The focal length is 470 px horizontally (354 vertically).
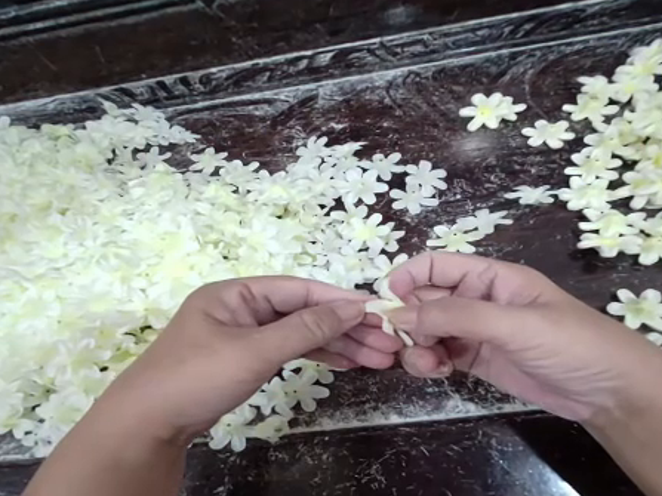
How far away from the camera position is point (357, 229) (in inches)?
12.60

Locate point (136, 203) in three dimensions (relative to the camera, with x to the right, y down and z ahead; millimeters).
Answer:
(-135, -39, 325)

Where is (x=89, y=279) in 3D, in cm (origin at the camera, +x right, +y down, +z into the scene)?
(-14.3, 2.5, 26.9)

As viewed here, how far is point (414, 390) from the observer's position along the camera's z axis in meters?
0.259

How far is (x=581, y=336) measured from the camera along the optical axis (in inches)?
6.36

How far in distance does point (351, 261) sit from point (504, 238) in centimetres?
10.3

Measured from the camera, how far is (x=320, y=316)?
171 millimetres

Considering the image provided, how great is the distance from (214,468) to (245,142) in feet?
1.046

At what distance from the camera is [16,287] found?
278mm

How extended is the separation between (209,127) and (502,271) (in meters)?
0.318

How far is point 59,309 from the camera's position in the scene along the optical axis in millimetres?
262

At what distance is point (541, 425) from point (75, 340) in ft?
0.867

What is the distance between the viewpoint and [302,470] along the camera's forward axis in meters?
0.233

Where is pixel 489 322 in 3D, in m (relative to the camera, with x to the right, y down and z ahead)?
(0.055, 0.035, 0.161)

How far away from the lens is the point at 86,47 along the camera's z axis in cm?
42.5

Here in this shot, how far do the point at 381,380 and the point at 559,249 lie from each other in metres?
0.159

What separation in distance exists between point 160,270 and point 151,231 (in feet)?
0.114

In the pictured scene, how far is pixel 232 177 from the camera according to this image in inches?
14.54
